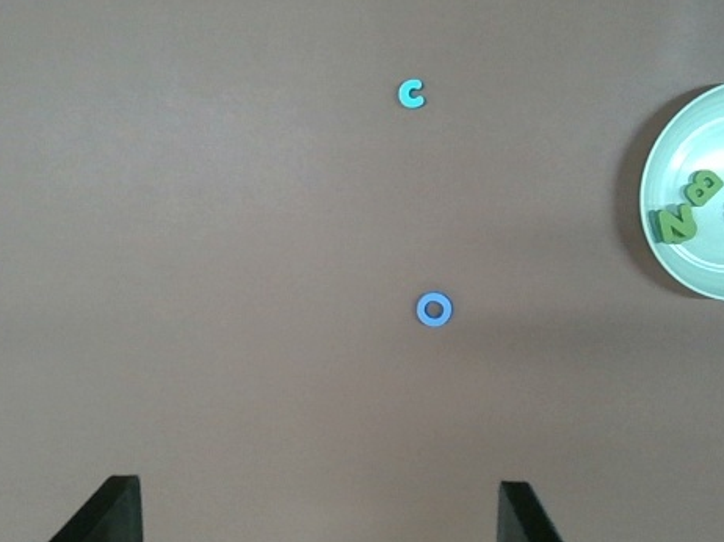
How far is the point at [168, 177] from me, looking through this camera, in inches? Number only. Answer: 22.8
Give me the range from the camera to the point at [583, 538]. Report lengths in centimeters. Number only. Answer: 61.9
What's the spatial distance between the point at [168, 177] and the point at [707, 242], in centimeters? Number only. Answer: 51.0
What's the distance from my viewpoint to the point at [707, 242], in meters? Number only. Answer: 0.565
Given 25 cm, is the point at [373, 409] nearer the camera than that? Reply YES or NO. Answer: NO
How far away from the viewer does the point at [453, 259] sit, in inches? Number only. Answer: 22.9
